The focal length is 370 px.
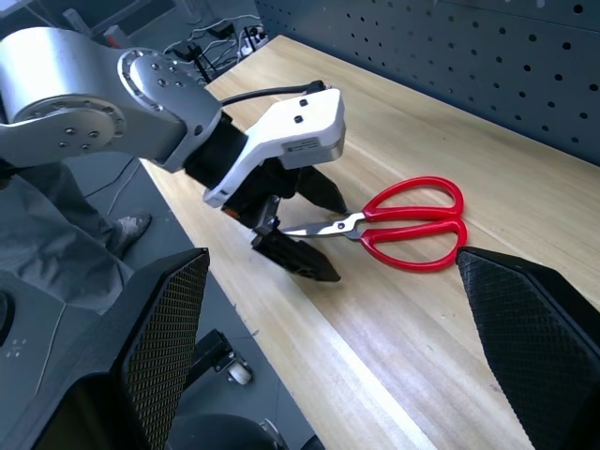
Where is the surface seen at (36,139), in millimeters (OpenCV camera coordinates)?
(-142, -47, 202)

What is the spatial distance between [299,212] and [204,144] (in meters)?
0.146

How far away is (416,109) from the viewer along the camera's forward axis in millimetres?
424

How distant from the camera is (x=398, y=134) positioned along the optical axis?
1.338ft

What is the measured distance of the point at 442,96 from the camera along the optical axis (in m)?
0.418

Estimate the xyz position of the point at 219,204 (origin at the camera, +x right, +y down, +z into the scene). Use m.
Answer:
(-0.055, -0.014, 0.275)

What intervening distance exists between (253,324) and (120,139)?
187 millimetres

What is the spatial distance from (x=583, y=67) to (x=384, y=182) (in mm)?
177

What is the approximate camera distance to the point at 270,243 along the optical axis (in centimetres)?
28.3

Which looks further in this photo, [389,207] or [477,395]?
[389,207]

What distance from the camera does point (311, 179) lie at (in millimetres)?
305

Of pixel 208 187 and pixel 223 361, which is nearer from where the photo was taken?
pixel 208 187

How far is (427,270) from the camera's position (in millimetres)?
304

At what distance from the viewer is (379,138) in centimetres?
41.4

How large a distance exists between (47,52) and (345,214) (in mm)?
259

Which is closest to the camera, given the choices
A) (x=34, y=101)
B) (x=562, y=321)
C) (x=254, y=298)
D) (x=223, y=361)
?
(x=562, y=321)

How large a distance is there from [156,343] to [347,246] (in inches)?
11.30

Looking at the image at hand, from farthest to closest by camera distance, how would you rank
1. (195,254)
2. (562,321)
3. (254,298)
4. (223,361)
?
(223,361)
(254,298)
(195,254)
(562,321)

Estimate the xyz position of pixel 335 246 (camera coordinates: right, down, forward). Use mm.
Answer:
(38, 20, 349)

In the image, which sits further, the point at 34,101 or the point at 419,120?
the point at 419,120

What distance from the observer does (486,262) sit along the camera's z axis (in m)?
0.089

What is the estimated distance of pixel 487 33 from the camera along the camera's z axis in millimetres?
316

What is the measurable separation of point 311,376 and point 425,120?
294 millimetres
